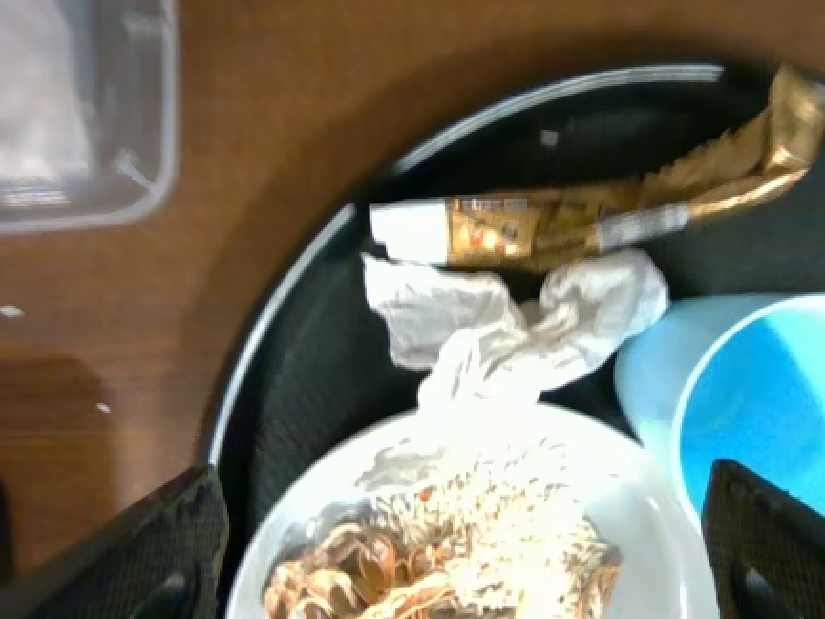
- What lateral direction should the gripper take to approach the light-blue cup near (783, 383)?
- right
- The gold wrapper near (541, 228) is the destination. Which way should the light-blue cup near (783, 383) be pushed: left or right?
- left
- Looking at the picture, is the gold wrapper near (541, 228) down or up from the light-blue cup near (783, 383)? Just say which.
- up
